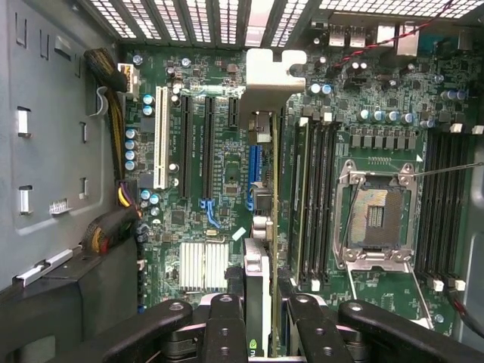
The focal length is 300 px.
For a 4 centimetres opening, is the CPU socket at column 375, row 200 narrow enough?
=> No.
